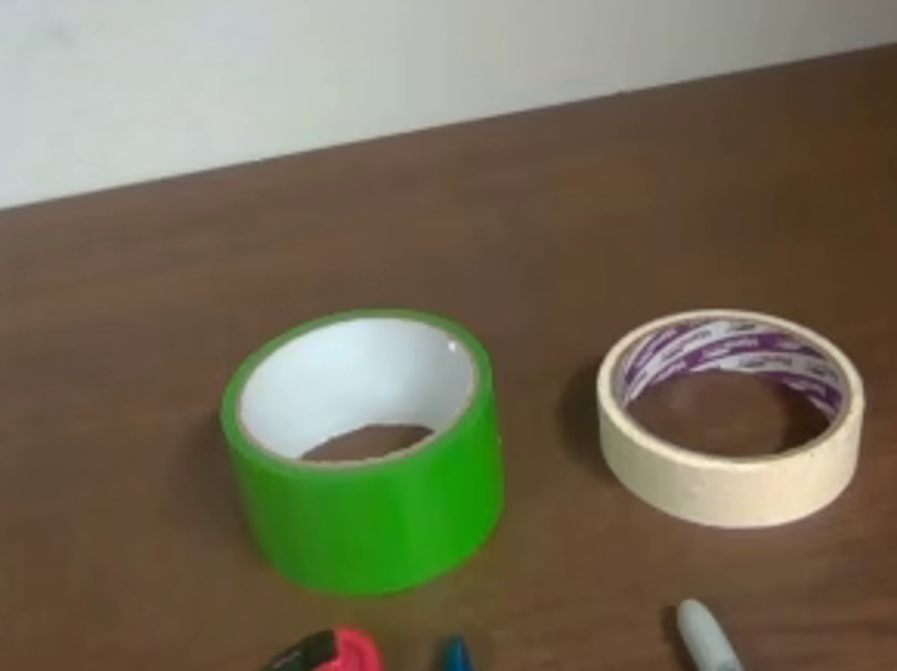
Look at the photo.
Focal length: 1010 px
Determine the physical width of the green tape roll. 8 centimetres
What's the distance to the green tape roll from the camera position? 31 centimetres
